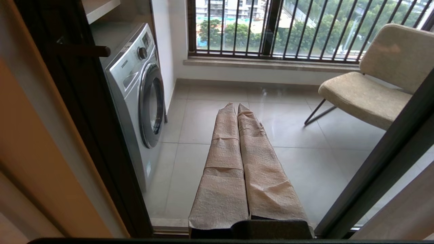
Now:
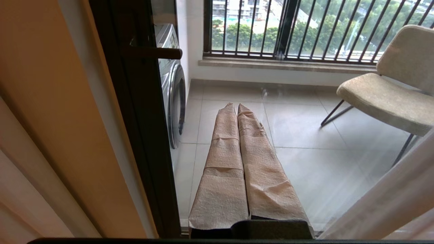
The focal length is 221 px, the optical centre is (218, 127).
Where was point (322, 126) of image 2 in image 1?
[305, 125]
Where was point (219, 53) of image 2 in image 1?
[204, 52]
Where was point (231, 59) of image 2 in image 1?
[216, 58]
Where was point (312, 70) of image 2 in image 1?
[297, 69]
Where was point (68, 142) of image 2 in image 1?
[11, 141]
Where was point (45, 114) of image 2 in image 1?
out of view
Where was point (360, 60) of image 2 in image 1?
[346, 59]
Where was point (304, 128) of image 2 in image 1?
[288, 127]
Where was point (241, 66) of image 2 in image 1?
[226, 65]
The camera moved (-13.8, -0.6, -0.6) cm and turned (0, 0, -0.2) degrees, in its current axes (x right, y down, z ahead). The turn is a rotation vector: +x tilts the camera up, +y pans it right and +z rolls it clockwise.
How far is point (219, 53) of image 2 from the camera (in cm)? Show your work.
Same point in image 1: (204, 52)
Lens distortion: small
With the camera's turn undone = (204, 52) rotated by (0, 0, 0.2) degrees = (204, 52)
Parallax in x = 204 - 219 = -15 px
Pixels from centre = 204 - 218 = -14 px
Depth = (focal length × move right - pixels from centre × move ahead) / parallax = (221 × (-13.8) - (-14) × (-0.6)) / (-15) = (-3049.8 - 8.4) / (-15) = -3058.2 / (-15) = 203.9 cm
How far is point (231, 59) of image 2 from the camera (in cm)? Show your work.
Same point in image 1: (216, 58)
Lens distortion: small
With the camera's turn undone = (216, 58) rotated by (0, 0, 0.2) degrees = (216, 58)
Parallax in x = 216 - 231 = -15 px
Pixels from centre = 216 - 218 = -2 px
Depth = (focal length × move right - pixels from centre × move ahead) / parallax = (221 × (-13.8) - (-2) × (-0.6)) / (-15) = (-3049.8 - 1.2) / (-15) = -3051 / (-15) = 203.4 cm
